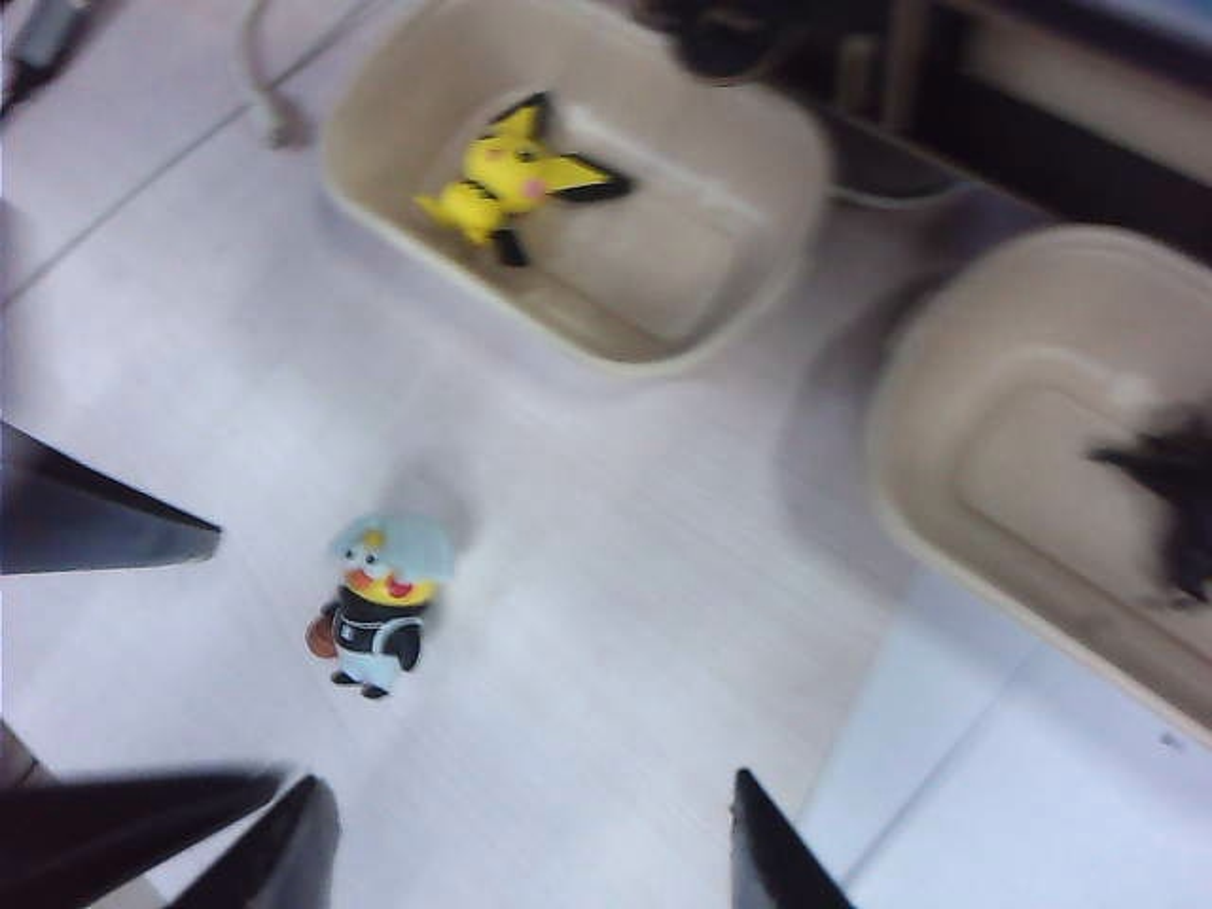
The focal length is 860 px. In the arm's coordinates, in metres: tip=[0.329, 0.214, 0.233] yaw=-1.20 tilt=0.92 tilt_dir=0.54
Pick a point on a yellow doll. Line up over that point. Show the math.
Yellow doll: pixel (508, 184)
Spot straight below the gripper: (722, 781)
Offset right in the picture ≈ -0.079 m
Offset up in the picture ≈ 0.222 m
Picture right, in the arm's axes = (cos(yaw), sin(yaw)) = (cos(-1.20), sin(-1.20)) = (0.362, -0.932)
Picture up, in the arm's axes = (-sin(yaw), cos(yaw)) = (0.932, 0.362)
Move = offset right * picture right + offset up * picture up = -0.079 * (0.362, -0.932) + 0.222 * (0.932, 0.362) = (0.178, 0.154) m
Target = tip + move = (0.329, 0.214) + (0.178, 0.154) = (0.507, 0.368) m
Distance to move = sqrt(0.178^2 + 0.154^2) = 0.235 m
Already lined up (within 0.02 m)? 0.235 >= 0.02, so no
